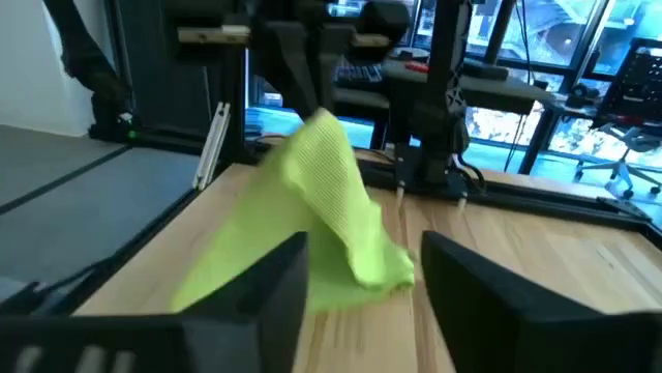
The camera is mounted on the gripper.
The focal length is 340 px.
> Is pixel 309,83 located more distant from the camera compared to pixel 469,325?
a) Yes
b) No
a)
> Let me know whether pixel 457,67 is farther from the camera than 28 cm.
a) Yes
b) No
a)
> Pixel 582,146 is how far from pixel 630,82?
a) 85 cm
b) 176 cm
b)
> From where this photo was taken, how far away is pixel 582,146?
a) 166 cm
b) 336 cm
b)
